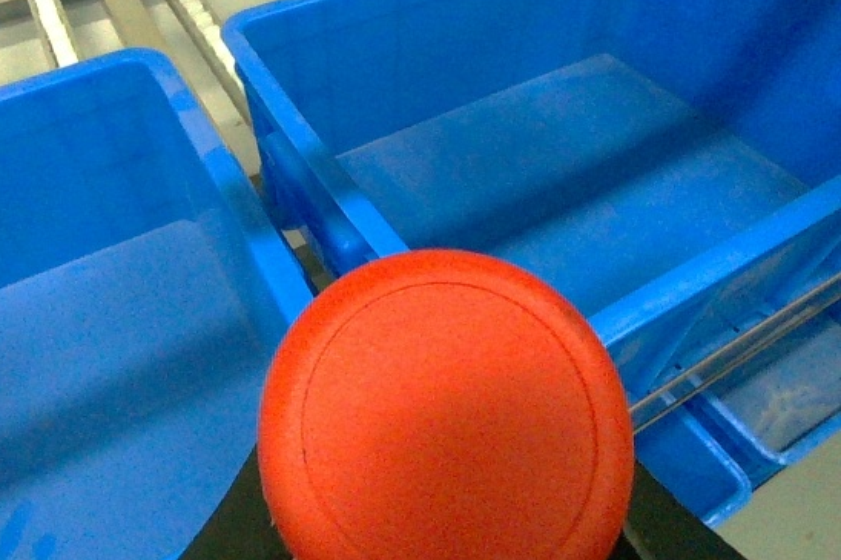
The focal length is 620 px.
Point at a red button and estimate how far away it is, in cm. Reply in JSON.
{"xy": [445, 424], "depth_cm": 6.2}
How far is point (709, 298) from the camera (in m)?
0.319
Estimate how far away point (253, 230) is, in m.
0.306
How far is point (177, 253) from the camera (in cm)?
49.5
